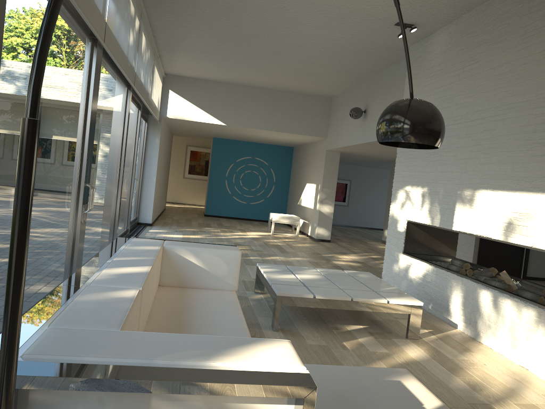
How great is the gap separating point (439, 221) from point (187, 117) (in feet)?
19.9

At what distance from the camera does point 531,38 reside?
12.3ft

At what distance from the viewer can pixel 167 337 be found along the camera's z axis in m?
1.42

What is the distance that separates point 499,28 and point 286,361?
397 centimetres

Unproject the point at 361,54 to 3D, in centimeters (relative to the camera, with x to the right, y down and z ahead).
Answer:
(123, -200, 655)

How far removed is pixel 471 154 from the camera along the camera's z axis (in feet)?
14.4

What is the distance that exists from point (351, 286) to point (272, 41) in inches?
147

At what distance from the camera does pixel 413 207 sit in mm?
5425

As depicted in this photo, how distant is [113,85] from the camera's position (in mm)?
4682

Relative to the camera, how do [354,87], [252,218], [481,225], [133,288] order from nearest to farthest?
1. [133,288]
2. [481,225]
3. [354,87]
4. [252,218]

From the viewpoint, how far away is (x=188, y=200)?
55.0 feet

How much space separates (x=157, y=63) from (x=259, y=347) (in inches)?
288

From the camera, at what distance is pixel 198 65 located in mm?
8306

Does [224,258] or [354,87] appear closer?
[224,258]

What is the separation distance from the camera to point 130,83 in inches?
208

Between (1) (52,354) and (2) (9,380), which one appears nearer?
(2) (9,380)

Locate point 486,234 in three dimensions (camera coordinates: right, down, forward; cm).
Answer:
(184, 31, 406)

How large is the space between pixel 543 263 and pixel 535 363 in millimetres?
5283

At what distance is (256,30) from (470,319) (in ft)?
13.8

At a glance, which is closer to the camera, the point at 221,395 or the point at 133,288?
the point at 221,395

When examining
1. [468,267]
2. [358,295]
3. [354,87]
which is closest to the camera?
[358,295]

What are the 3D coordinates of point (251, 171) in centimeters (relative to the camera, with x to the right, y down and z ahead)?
(-59, -76, 1322)

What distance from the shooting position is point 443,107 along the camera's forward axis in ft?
16.5
